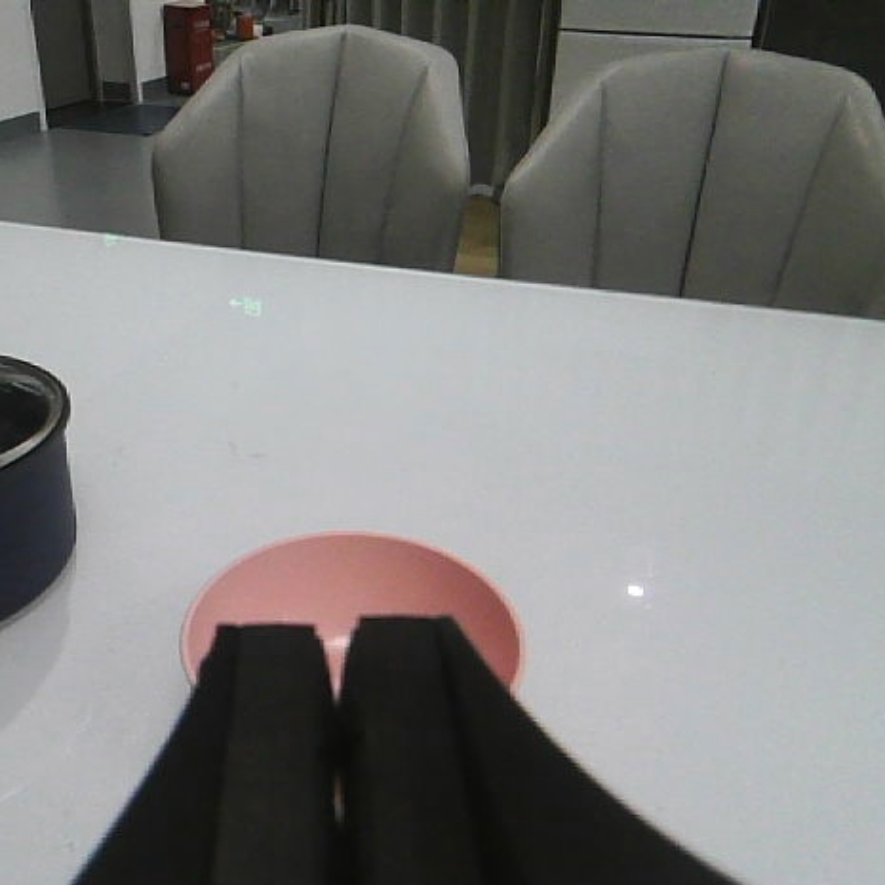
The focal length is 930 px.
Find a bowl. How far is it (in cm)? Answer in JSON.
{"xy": [322, 581], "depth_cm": 43.0}
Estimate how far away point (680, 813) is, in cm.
36.5
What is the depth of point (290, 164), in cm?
140.8
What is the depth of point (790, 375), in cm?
71.3
